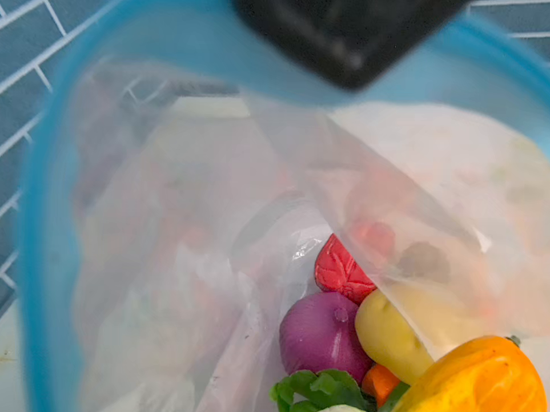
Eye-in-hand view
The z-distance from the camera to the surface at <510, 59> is 5.3 centimetres.
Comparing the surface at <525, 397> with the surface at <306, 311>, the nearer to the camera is the surface at <525, 397>.
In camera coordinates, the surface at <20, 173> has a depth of 49.7 centimetres.
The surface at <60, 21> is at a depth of 56.0 centimetres.
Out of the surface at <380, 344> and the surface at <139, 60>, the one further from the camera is the surface at <380, 344>.
